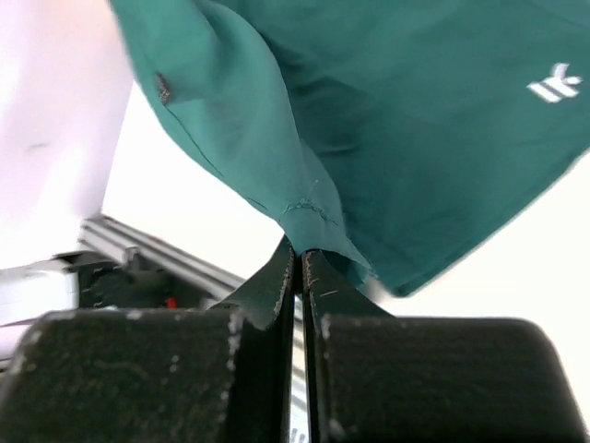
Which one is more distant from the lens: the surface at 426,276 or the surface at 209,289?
the surface at 209,289
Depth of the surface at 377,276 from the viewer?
roughly 360 mm
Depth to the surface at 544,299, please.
roughly 304 mm
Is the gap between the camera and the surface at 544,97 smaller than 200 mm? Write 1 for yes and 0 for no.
0
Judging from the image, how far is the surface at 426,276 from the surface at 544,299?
roughly 99 mm
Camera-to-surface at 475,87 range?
roughly 346 mm
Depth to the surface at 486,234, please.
roughly 335 mm
